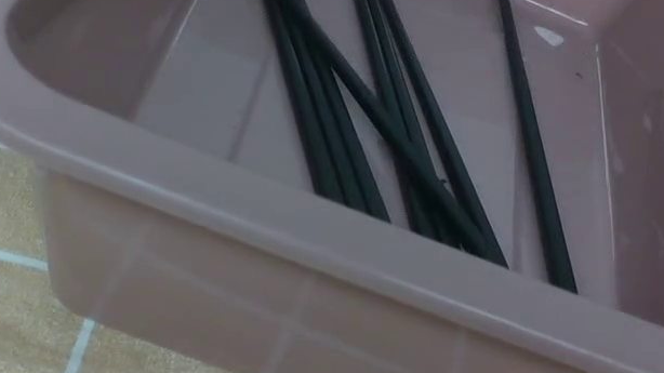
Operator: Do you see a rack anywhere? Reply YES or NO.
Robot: NO.
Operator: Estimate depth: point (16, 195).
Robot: 28.2cm.
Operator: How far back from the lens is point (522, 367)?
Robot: 21.2cm.
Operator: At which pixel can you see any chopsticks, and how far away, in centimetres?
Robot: (326, 69), 36.8cm
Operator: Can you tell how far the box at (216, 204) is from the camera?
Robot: 18.0cm.
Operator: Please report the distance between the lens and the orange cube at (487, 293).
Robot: I don't see the orange cube anywhere in the frame.
